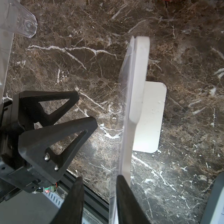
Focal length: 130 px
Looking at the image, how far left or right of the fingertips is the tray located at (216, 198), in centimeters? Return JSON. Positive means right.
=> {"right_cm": 20.8}
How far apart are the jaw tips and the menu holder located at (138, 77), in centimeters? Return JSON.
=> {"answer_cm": 7.8}
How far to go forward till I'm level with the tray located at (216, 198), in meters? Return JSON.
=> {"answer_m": 0.074}
